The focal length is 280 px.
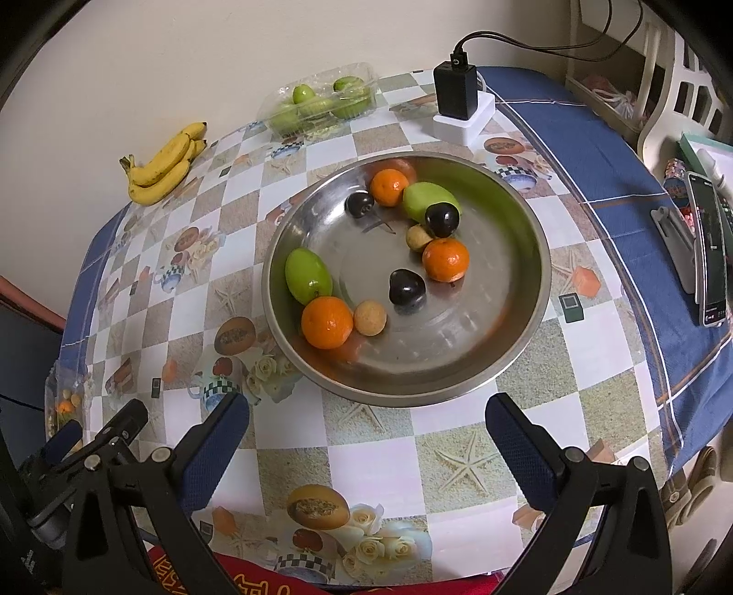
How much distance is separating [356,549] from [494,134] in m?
0.458

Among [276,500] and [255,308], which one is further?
[255,308]

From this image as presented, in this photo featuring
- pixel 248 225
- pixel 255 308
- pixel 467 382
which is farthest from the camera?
pixel 248 225

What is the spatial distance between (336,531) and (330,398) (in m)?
0.110

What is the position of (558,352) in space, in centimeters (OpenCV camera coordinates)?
(14.9, 2.9, 17.9)

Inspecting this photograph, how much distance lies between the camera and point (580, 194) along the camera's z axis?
0.719 feet

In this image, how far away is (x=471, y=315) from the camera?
209mm

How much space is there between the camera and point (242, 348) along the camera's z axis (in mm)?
248

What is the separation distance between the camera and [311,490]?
0.186 meters

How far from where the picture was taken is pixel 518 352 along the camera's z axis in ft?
0.521

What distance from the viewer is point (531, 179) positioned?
9.40 inches

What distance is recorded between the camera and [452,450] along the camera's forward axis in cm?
17.6

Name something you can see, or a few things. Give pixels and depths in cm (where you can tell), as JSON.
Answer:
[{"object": "stand", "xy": [675, 248]}, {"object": "steel bowl", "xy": [504, 348], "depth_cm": 16.8}, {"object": "white chair", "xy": [678, 92]}, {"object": "white block", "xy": [462, 130], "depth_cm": 25.8}]

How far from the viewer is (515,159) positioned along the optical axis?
0.253 meters

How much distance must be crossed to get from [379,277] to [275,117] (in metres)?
0.313

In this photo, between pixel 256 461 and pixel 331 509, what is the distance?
77 millimetres

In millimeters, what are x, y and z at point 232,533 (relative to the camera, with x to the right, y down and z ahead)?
(-123, 204, 180)

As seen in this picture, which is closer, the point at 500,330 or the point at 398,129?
the point at 500,330
